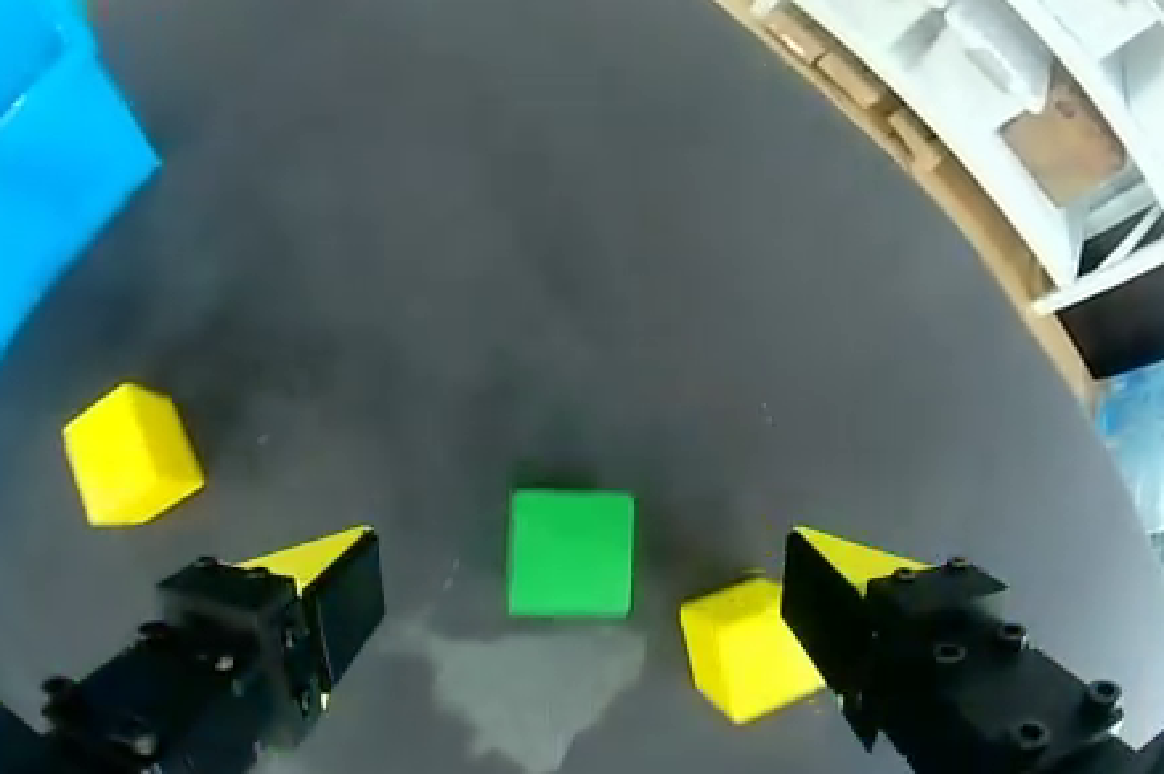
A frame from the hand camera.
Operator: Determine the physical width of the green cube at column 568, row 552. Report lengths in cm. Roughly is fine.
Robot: 3 cm.
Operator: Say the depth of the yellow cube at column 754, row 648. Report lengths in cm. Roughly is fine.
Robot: 12 cm.
